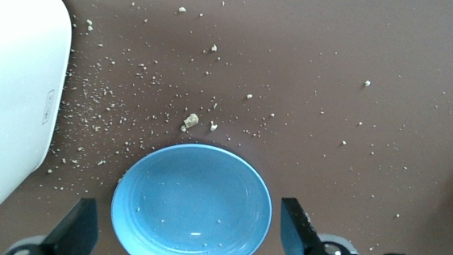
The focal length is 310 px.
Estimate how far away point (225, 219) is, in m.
0.409
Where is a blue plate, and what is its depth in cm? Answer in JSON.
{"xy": [192, 206], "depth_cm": 40.3}
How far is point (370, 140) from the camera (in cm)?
38.8
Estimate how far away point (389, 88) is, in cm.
36.7
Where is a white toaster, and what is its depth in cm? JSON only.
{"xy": [9, 22], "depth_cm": 22.2}
